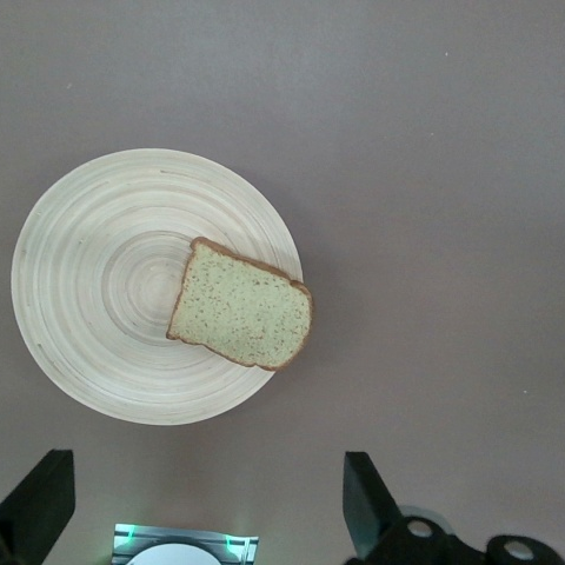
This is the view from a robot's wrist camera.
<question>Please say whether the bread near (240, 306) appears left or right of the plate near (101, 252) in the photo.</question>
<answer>right</answer>
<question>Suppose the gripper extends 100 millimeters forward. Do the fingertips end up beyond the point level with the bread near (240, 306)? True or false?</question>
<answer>false</answer>
